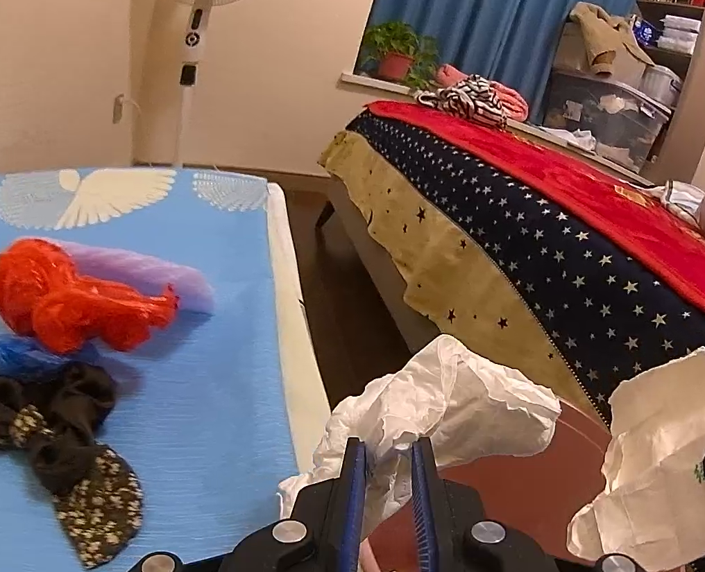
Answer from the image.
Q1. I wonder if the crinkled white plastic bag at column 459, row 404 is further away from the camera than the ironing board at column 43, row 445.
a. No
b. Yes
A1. a.

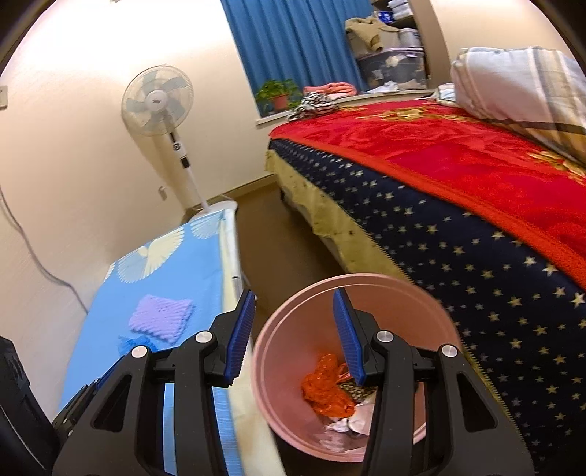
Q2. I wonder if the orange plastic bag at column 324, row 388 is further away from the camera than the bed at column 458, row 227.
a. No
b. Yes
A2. b.

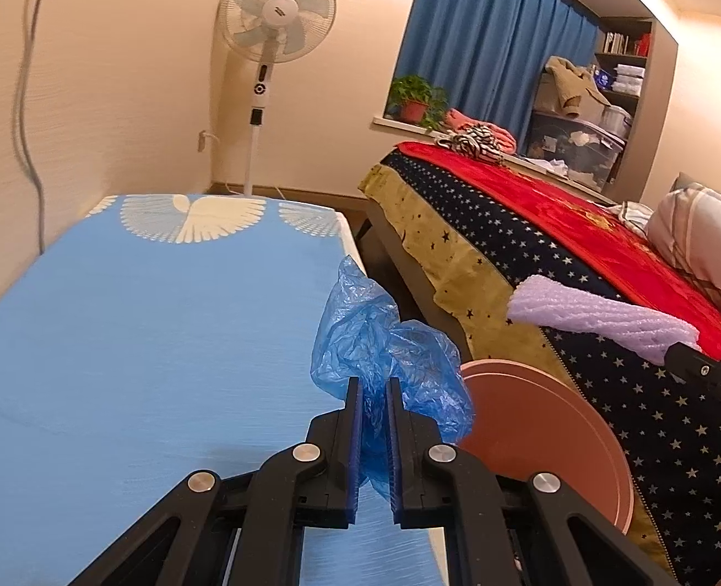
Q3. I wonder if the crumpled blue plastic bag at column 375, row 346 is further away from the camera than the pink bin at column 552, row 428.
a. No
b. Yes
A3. a.

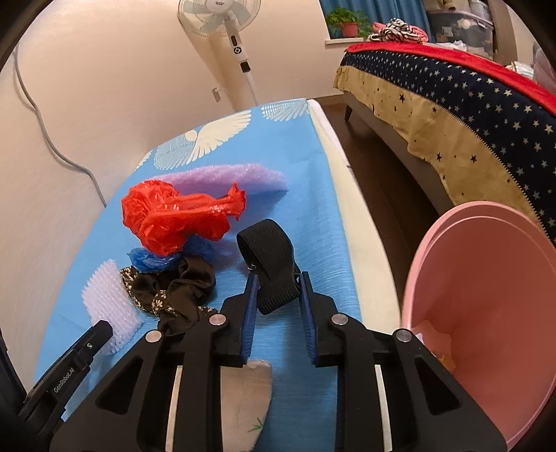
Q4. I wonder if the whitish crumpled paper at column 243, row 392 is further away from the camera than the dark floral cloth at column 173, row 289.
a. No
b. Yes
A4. a.

